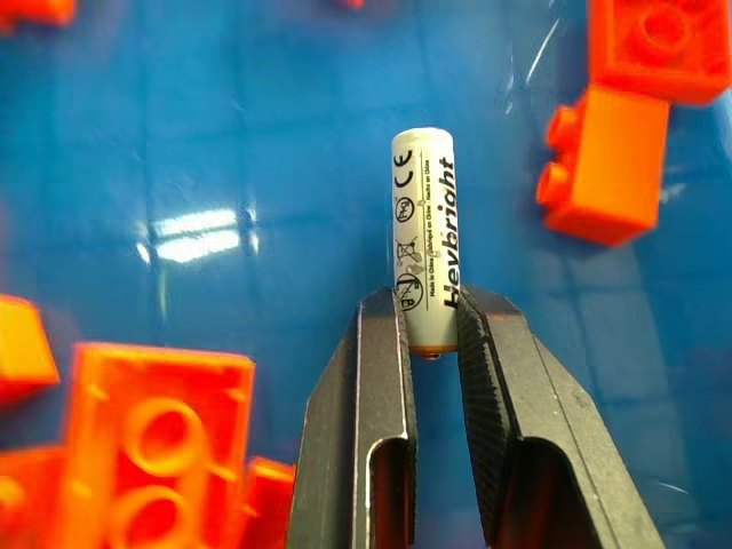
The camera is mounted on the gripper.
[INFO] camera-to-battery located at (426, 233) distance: 0.10 metres
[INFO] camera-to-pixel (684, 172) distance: 0.12 metres
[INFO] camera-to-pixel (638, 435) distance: 0.11 metres
